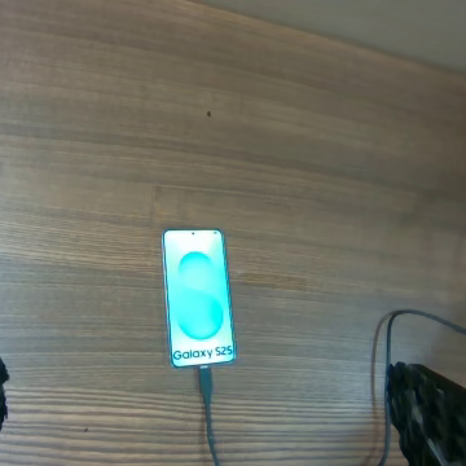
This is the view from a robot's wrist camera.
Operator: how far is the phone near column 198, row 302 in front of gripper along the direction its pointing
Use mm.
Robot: 302 millimeters
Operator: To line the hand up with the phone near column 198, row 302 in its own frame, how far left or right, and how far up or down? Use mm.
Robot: 6 millimeters left and 191 millimeters down
